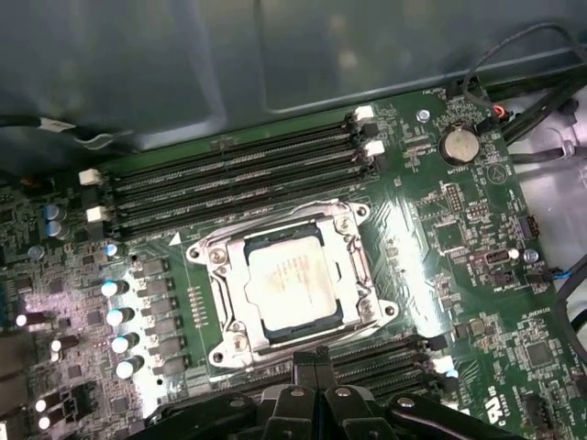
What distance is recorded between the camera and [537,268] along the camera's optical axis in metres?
0.20

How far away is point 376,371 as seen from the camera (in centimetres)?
18.8

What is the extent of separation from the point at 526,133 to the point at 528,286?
0.10 meters

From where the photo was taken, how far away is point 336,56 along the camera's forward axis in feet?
0.54

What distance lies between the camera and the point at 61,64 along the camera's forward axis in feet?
0.42

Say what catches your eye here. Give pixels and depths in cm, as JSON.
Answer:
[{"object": "cpu cover", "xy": [225, 275], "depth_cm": 19.3}]

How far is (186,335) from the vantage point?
0.19 m

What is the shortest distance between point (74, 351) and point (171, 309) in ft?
0.18

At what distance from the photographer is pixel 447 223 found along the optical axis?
0.20 metres

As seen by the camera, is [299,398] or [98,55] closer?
[299,398]

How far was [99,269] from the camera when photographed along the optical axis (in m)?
0.19

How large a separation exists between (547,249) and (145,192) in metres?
0.24

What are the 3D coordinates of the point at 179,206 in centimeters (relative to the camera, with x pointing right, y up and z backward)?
(-6.1, 0.9, -19.7)

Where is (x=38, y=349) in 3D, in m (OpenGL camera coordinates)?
(-0.130, -0.065, -0.185)

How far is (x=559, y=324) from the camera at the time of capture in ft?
0.66

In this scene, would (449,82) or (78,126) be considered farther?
(449,82)

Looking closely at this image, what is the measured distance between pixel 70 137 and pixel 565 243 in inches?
11.15
